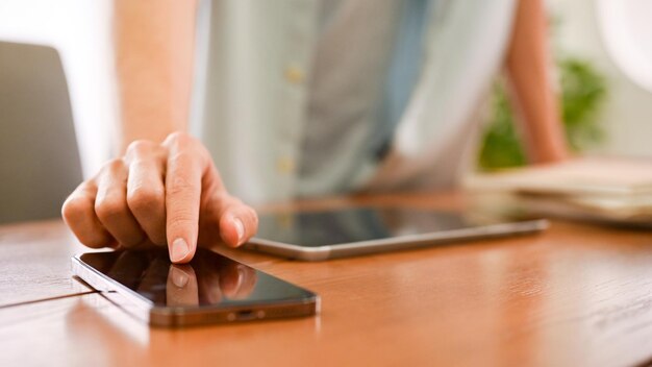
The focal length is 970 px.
Along the camera's viewing axis, the tablet screen at [354, 224] is 698 millimetres out.
The range from the camera to the smartphone screen at [194, 279] is 480 millimetres.
